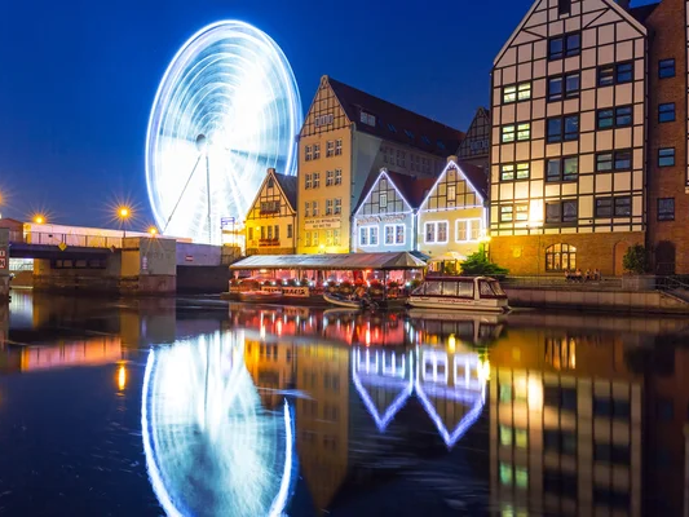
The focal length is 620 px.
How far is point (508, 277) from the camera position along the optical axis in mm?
43139

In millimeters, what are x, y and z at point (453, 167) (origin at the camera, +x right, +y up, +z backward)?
(8853, 7434, -51023)

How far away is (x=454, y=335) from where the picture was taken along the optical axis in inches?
985

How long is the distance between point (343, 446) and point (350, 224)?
48.9 metres

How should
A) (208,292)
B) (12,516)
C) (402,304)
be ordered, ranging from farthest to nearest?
1. (208,292)
2. (402,304)
3. (12,516)

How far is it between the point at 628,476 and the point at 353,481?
143 inches

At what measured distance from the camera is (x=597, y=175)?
4301 cm

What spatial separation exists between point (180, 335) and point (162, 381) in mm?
10463

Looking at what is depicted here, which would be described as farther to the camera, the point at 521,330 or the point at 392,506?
the point at 521,330

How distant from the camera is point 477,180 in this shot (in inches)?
2030

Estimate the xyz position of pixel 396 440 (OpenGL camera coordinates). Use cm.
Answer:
(82, -287, -987)

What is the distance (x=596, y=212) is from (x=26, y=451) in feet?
133

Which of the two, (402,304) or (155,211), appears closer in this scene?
(402,304)

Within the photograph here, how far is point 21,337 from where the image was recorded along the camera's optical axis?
23.9 m

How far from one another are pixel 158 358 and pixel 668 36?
132 feet

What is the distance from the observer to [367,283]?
47831 millimetres

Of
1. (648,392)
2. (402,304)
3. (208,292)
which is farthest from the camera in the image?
(208,292)

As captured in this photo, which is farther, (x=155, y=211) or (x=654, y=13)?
(x=155, y=211)

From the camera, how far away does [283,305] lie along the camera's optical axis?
4687cm

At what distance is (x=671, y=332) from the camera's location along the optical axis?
84.8 feet

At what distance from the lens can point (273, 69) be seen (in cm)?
4907

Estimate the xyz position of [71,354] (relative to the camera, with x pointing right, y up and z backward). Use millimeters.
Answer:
(-8518, -3007, -19421)

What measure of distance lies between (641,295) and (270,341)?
24.2 metres
